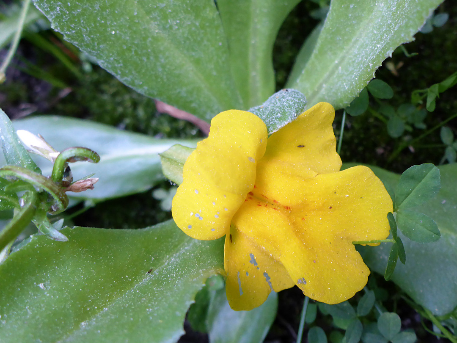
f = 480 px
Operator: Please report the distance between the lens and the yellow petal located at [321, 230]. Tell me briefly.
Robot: Maybe 2.7 inches.
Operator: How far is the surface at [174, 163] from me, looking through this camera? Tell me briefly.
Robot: Its depth is about 3.0 inches.
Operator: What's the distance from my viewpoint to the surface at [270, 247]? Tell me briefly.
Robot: Somewhere near 2.7 inches.
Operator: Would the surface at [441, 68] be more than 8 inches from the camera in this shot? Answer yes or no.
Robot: no
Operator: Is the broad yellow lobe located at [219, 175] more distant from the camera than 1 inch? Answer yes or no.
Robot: yes
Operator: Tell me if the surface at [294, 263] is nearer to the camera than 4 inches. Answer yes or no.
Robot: yes
